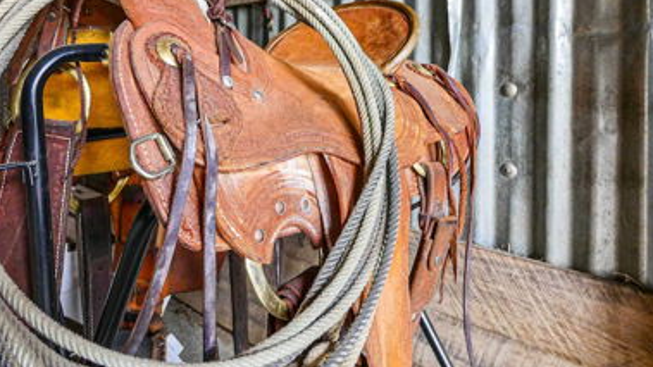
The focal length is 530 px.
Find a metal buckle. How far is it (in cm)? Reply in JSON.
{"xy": [266, 292], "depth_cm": 72.0}
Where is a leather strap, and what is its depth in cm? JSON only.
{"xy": [176, 204], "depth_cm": 64.8}
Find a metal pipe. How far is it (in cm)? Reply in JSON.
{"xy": [40, 169], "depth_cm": 70.8}
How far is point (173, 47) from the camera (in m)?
0.679
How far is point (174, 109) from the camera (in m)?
0.659
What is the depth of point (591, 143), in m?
1.053
